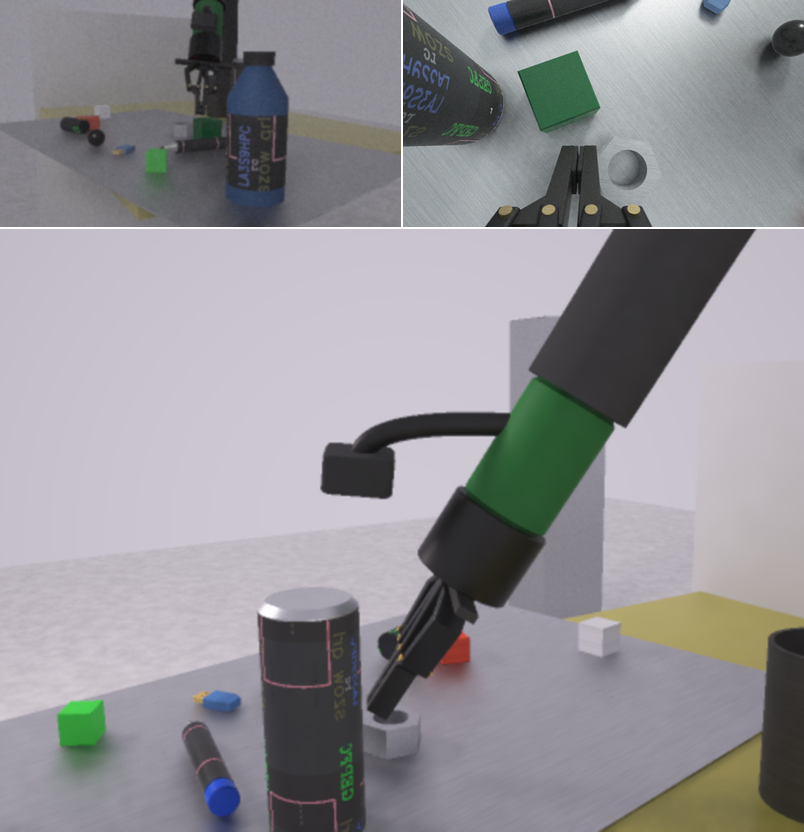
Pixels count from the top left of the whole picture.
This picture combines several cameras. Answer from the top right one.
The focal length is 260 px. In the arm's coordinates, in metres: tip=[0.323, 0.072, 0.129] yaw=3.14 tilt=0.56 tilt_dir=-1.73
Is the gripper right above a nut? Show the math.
Nut: pixel (643, 175)
Going straight down, the gripper lands at: (578, 153)
Gap right in the picture ~ 0.042 m
Gap up in the picture ~ -0.014 m
Picture right, in the arm's axes = (cos(yaw), sin(yaw)) = (cos(3.14), sin(3.14)) = (-1.000, 0.002)
Picture up, in the arm's axes = (-sin(yaw), cos(yaw)) = (-0.002, -1.000)
Move = gap right * picture right + gap up * picture up = 0.042 * (-1.000, 0.002) + (-0.014) * (-0.002, -1.000) = (-0.042, 0.014) m
New position = tip + move = (0.323, 0.072) + (-0.042, 0.014) = (0.281, 0.086) m
Length of the move = sqrt((-0.042)**2 + 0.014**2) = 0.044 m
Lined up (within 0.02 m)? 0.044 >= 0.02, so no
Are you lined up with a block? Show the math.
Block: pixel (559, 92)
Going straight down, the gripper lands at: (578, 153)
Gap right in the picture ~ -0.011 m
Gap up in the picture ~ 0.036 m
Picture right, in the arm's axes = (cos(yaw), sin(yaw)) = (cos(3.14), sin(3.14)) = (-1.000, 0.002)
Picture up, in the arm's axes = (-sin(yaw), cos(yaw)) = (-0.002, -1.000)
Move = gap right * picture right + gap up * picture up = -0.011 * (-1.000, 0.002) + 0.036 * (-0.002, -1.000) = (0.011, -0.036) m
New position = tip + move = (0.323, 0.072) + (0.011, -0.036) = (0.334, 0.036) m
Length of the move = sqrt(0.011**2 + (-0.036)**2) = 0.038 m
Lined up (within 0.02 m)? 0.038 >= 0.02, so no
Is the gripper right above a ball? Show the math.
Ball: pixel (789, 39)
Going straight down, the gripper lands at: (578, 153)
Gap right in the picture ~ 0.148 m
Gap up in the picture ~ 0.080 m
Picture right, in the arm's axes = (cos(yaw), sin(yaw)) = (cos(3.14), sin(3.14)) = (-1.000, 0.002)
Picture up, in the arm's axes = (-sin(yaw), cos(yaw)) = (-0.002, -1.000)
Move = gap right * picture right + gap up * picture up = 0.148 * (-1.000, 0.002) + 0.080 * (-0.002, -1.000) = (-0.148, -0.080) m
New position = tip + move = (0.323, 0.072) + (-0.148, -0.080) = (0.175, -0.008) m
Length of the move = sqrt((-0.148)**2 + (-0.080)**2) = 0.168 m
Lined up (within 0.02 m)? 0.168 >= 0.02, so no
